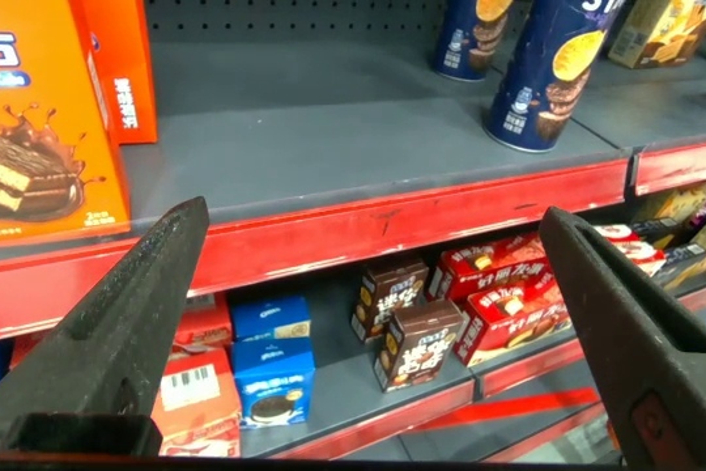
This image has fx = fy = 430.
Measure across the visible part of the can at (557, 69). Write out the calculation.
Real size ≈ 6.2 cm
Endpoints: (515, 50), (585, 82)
Size in pixels = √((585 - 515)² + (82 - 50)²) = 77 px
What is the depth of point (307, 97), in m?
0.398
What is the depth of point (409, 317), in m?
0.588
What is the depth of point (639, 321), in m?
0.085
